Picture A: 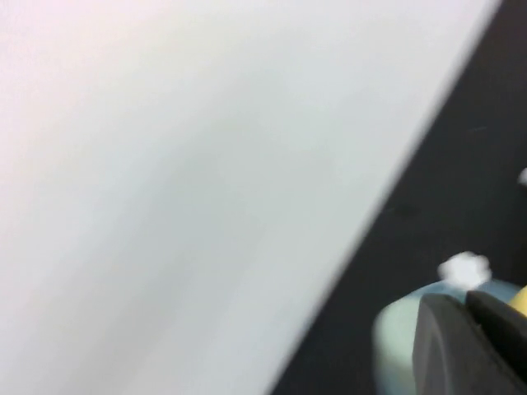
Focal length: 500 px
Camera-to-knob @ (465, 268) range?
The depth at the knob @ (465, 268) is 56.6 cm.
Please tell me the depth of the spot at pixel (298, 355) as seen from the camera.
By my estimate, the spot at pixel (298, 355) is 58.1 cm from the camera.
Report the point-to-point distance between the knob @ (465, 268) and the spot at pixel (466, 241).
A string stretched from the knob @ (465, 268) to the spot at pixel (466, 241) would measure 3.2 cm.
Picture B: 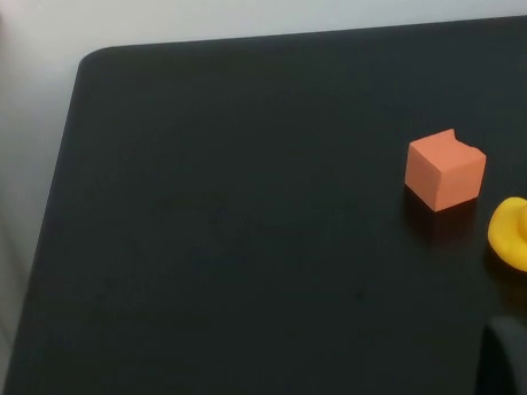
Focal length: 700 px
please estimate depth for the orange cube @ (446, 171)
The orange cube @ (446, 171) appears at a camera distance of 48.5 cm.
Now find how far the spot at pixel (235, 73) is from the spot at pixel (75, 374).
From the spot at pixel (75, 374) to the spot at pixel (235, 73) it is 34.1 cm.
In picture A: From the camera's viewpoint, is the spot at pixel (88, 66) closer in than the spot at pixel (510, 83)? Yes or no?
yes
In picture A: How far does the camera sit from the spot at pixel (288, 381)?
The depth at the spot at pixel (288, 381) is 57.2 cm.
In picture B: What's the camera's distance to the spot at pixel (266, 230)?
The camera sees the spot at pixel (266, 230) at a depth of 48.8 cm.
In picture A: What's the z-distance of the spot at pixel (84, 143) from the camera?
The distance from the camera to the spot at pixel (84, 143) is 33.2 cm.
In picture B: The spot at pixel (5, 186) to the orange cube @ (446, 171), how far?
The actual distance between the spot at pixel (5, 186) and the orange cube @ (446, 171) is close to 52.9 cm.
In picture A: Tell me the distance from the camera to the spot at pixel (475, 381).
Relative to the camera, the spot at pixel (475, 381) sits at a depth of 7.8 cm.
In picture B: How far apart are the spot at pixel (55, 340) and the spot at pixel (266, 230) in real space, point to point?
distance from the spot at pixel (55, 340) to the spot at pixel (266, 230) is roughly 15.6 cm
